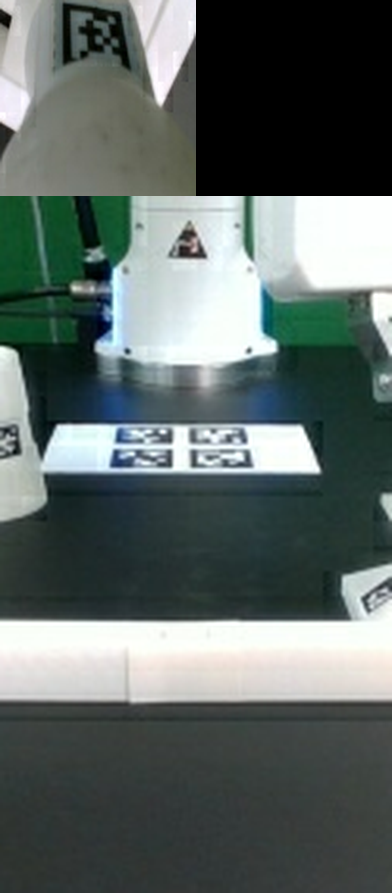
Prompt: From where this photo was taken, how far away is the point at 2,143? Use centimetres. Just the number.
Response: 22.5

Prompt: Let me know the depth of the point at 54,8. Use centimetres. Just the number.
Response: 10.4

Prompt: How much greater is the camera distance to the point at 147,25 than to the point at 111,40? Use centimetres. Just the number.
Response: 3.6

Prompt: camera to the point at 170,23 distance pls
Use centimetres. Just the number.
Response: 16.8

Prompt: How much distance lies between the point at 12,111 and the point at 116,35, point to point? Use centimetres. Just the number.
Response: 9.8

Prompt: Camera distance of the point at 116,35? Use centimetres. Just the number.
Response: 9.8

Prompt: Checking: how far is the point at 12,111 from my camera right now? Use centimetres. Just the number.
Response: 17.5

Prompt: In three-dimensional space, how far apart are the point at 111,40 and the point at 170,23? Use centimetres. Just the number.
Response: 8.1

